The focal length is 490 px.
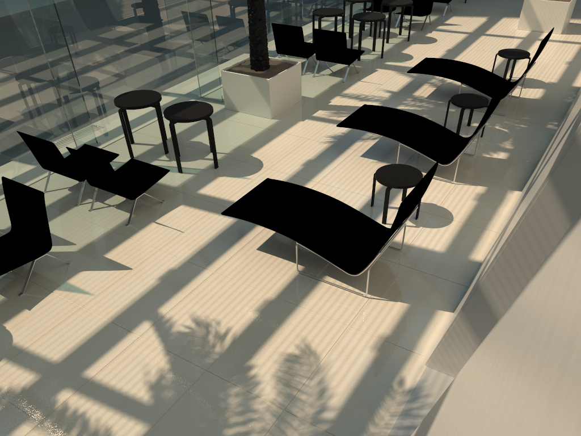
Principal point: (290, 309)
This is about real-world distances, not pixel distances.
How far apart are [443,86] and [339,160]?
364 cm

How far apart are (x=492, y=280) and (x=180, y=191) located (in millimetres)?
4587

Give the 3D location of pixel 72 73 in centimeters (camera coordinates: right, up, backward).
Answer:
(-284, 308, -645)

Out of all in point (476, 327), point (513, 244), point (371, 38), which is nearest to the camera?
point (513, 244)

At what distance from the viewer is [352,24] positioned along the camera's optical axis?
10.5m

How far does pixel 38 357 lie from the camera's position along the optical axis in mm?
4555

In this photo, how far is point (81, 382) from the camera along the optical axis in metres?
4.32

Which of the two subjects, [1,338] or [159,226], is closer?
[1,338]

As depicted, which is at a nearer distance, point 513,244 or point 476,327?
point 513,244

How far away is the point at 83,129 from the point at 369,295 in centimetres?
490

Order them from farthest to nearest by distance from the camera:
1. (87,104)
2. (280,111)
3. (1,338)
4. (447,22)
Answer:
1. (447,22)
2. (280,111)
3. (87,104)
4. (1,338)

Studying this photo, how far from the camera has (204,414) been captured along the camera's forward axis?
4.04 m

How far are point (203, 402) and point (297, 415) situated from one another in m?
0.80

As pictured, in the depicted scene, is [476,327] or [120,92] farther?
[120,92]

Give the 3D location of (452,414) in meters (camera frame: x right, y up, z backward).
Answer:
(0.36, -0.23, -1.09)

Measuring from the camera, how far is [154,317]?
16.1 ft

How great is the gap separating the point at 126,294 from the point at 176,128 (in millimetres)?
4204

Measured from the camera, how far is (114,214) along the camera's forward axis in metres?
6.34

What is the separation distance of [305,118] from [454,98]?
7.87 ft

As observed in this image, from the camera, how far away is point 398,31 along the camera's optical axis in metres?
12.1

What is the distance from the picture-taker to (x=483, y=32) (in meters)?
11.9

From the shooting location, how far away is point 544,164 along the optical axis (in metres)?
4.25

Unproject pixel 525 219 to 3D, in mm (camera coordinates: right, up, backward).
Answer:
(1466, 565, -3084)
